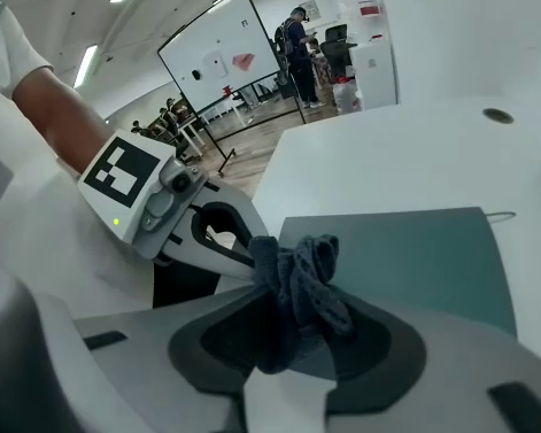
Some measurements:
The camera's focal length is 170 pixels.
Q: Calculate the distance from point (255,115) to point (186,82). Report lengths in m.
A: 1.98
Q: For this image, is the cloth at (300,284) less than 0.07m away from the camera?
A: no
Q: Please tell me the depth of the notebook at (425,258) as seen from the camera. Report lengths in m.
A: 0.11
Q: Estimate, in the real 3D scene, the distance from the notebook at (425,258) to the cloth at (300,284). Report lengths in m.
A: 0.12
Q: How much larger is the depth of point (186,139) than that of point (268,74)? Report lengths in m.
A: 1.98
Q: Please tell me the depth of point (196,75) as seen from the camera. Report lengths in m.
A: 1.53
